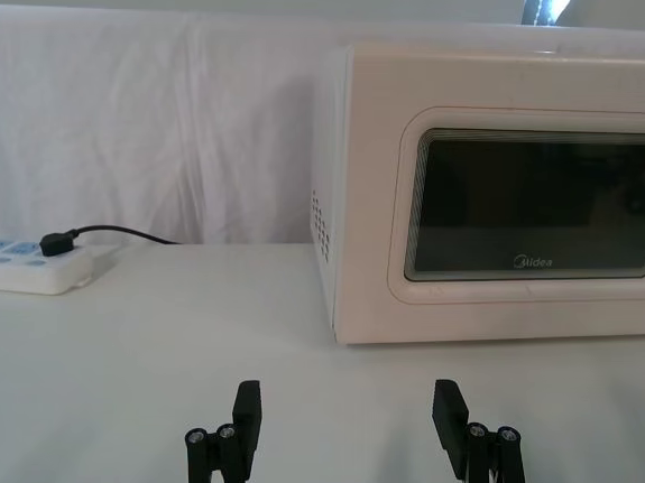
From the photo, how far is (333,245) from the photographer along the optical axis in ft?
1.200

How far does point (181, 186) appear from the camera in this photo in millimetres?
657

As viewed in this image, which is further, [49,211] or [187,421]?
[49,211]

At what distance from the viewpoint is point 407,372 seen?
14.40 inches

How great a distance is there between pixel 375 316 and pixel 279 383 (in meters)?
0.096

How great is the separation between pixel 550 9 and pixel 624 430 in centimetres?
82.4

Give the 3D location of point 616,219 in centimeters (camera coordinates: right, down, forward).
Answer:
(24.7, -1.9, 37.1)

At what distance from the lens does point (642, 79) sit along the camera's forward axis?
1.052 ft

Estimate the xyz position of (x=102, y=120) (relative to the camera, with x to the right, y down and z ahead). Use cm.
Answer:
(-30.7, -16.9, 61.8)

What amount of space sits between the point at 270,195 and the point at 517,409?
0.454 meters

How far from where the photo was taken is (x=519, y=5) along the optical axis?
84.4cm

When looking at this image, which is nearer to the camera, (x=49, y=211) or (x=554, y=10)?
(x=49, y=211)

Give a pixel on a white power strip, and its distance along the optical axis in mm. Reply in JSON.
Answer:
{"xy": [21, 267], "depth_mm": 466}

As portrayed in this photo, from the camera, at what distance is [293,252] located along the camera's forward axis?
0.606 metres

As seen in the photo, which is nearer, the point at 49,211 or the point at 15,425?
the point at 15,425

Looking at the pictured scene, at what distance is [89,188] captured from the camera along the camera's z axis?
25.45 inches

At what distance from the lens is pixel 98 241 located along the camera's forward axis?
0.649 m

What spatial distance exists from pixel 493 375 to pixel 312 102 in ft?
1.414
